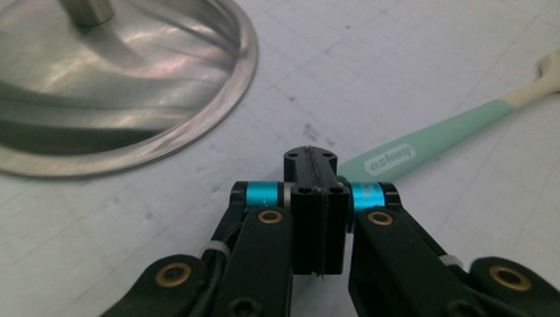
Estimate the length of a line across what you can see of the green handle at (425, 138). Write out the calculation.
True span ≈ 1.4 cm
Opposite edges: (421, 129), (433, 156)
Apparent span = √((433 − 421)² + (156 − 129)²) = 30 px
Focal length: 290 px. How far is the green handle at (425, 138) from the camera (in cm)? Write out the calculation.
Distance = focal length × true span ÷ apparent span = 290 × 1.4 ÷ 30 = 13.5 cm
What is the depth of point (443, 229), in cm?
11.1
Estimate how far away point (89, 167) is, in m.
0.112
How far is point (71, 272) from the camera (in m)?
0.094
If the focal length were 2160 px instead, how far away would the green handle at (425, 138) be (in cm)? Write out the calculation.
Distance = focal length × true span ÷ apparent span = 2160 × 1.4 ÷ 30 = 100.8 cm
